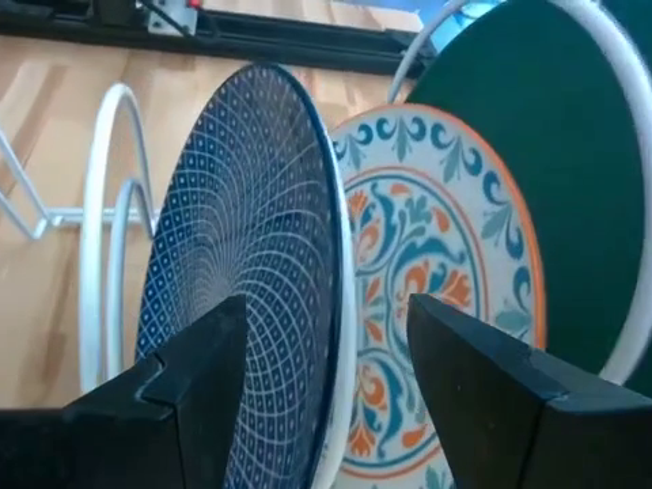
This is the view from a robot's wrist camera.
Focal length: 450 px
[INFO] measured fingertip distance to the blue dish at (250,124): 4 in
